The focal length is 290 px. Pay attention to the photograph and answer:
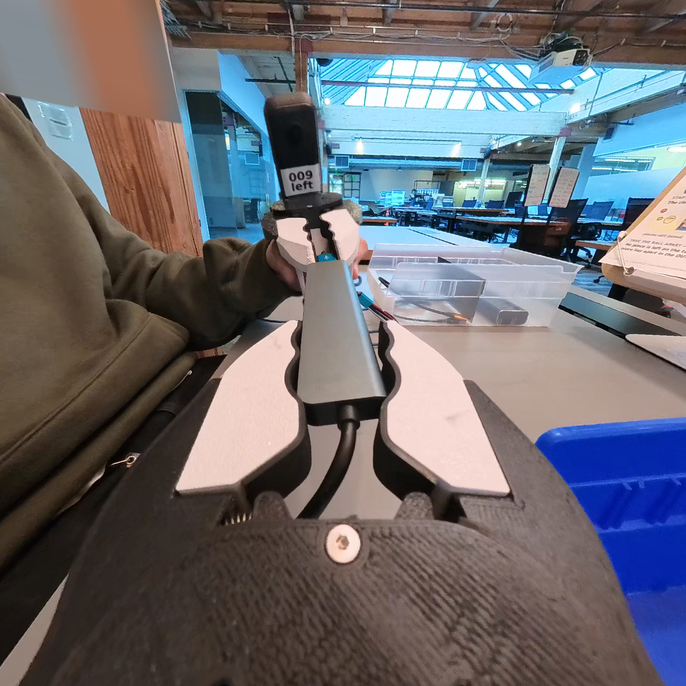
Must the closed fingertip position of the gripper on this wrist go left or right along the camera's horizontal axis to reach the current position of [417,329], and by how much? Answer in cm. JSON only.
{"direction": "right", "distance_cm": 11.8}

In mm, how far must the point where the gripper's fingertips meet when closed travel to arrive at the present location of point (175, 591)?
113

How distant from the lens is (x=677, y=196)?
379 millimetres

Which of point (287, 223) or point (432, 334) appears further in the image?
point (432, 334)

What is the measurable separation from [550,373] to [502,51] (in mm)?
6102

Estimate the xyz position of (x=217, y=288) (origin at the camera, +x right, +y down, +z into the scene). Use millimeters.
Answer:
(-152, -66, 348)

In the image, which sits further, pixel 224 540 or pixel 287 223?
pixel 287 223

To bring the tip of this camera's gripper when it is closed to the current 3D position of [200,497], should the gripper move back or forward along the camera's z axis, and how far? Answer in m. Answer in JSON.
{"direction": "back", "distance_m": 0.084}

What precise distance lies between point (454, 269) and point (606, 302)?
1.475 feet

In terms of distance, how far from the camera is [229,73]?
14.897 feet

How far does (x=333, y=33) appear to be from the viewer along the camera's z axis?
3.963 m

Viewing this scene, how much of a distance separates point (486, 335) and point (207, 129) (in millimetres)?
6144

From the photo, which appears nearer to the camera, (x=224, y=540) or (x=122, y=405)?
(x=224, y=540)

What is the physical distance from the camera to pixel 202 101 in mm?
4604

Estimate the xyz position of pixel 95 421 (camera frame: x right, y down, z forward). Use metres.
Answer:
(-0.189, 0.060, 0.220)

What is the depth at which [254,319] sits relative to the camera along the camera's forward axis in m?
0.431

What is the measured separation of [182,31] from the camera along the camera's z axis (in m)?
3.822

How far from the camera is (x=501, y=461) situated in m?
0.068

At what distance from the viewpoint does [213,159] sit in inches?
196.76

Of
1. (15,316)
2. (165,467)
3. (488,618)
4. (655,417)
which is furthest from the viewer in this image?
(655,417)

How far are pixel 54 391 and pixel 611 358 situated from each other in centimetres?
59.4

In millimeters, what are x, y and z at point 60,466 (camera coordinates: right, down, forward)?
(-198, 86, 202)

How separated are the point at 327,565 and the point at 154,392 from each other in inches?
11.56

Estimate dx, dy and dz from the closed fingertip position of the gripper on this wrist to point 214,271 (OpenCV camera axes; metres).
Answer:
(-0.153, -0.078, 0.198)

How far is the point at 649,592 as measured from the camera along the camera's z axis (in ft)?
0.479

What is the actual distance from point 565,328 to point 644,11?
6738 mm

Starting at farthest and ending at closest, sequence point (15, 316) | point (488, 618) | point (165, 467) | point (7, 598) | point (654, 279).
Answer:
1. point (654, 279)
2. point (15, 316)
3. point (7, 598)
4. point (165, 467)
5. point (488, 618)
